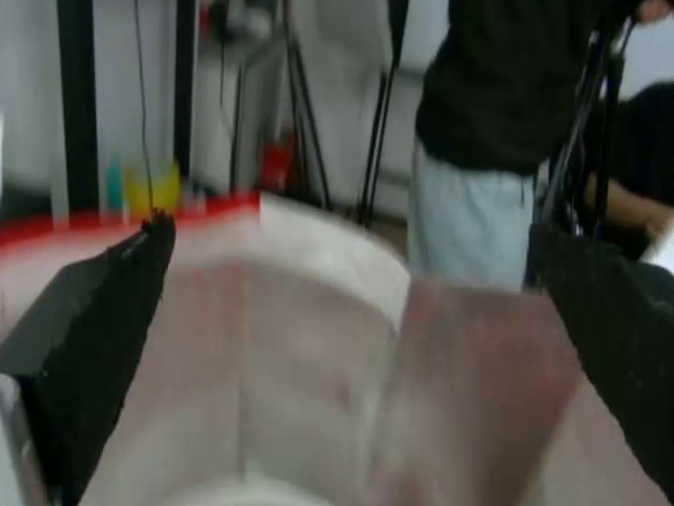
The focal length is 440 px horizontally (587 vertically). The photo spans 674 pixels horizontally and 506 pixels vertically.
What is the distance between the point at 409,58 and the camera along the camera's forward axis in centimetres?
247.3

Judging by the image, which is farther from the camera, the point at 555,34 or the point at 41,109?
the point at 555,34

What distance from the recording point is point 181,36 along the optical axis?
3.911 feet

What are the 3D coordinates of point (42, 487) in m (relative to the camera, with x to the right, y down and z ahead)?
(-0.047, 0.028, 0.069)

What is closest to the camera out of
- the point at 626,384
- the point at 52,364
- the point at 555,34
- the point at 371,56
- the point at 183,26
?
the point at 52,364

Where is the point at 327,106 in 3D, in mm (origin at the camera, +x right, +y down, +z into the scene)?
(-62, -709, 2797)

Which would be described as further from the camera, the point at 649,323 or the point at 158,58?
the point at 158,58

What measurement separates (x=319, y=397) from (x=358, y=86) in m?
2.606

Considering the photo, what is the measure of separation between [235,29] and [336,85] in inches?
37.45

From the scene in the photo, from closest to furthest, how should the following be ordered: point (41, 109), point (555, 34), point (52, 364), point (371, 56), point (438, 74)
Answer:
point (52, 364) → point (41, 109) → point (555, 34) → point (438, 74) → point (371, 56)

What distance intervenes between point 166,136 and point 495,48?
89.6cm

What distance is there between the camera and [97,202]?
0.836 m

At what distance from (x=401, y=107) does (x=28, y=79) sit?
2.169 metres

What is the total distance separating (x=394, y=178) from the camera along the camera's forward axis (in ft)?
9.152

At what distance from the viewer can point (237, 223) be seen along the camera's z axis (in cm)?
23.9

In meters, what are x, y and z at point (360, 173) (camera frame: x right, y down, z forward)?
(0.151, -0.399, 2.909)

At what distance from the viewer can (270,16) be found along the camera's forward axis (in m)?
2.197

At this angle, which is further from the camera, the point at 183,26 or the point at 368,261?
the point at 183,26

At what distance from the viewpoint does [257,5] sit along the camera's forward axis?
2.164m

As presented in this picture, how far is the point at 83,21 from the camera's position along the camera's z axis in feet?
2.314

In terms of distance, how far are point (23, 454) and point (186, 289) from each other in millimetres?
171

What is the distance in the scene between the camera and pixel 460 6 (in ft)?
3.128
